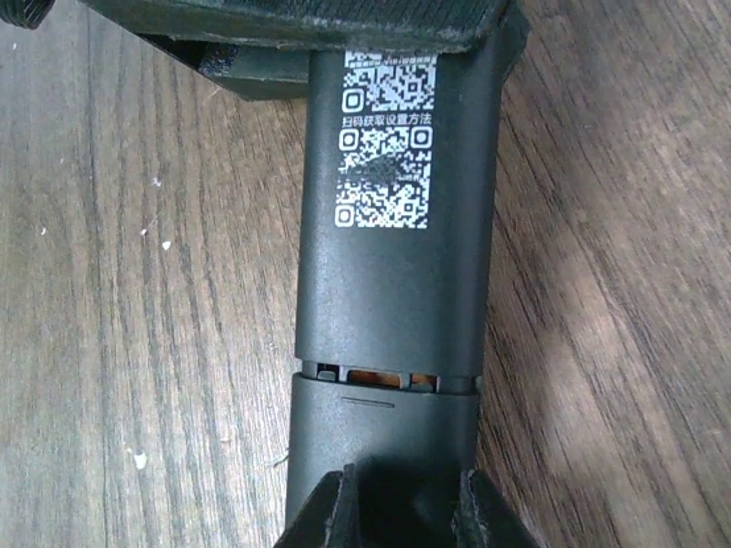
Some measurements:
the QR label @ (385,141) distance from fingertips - 68 mm.
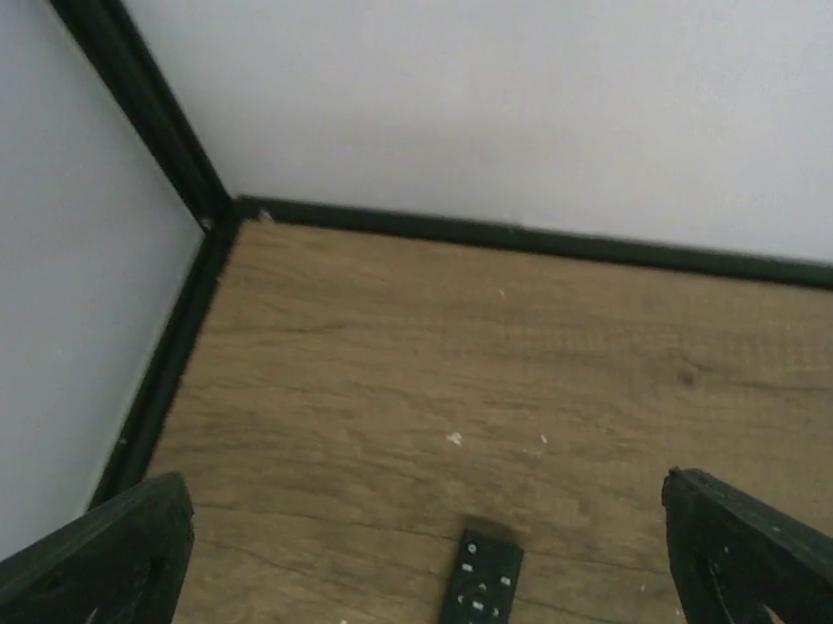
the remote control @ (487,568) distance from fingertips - 257 mm.
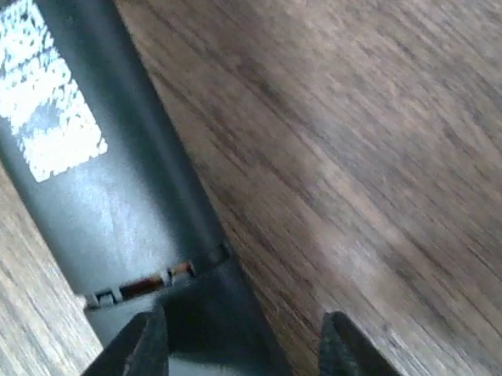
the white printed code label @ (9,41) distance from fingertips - 75 mm.
